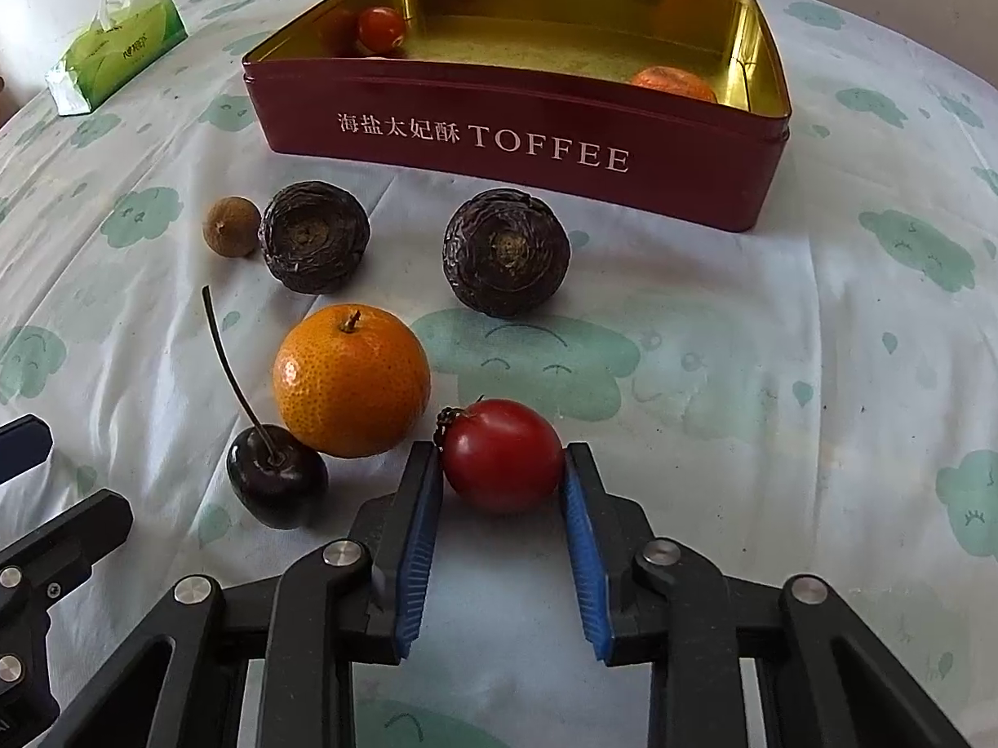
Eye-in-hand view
| the red cherry tomato near (503, 459) measured width | 2.8 cm. |
| the dark fruit near (503, 245) est. width | 3.7 cm. |
| front-most of the dark fruit near (503, 245), the red cherry tomato near (503, 459) | The red cherry tomato. |
| dist the dark fruit near (503, 245) to the dark cherry near (281, 492) | 9.1 cm. |
| depth of the dark cherry near (281, 492) | 10.8 cm. |
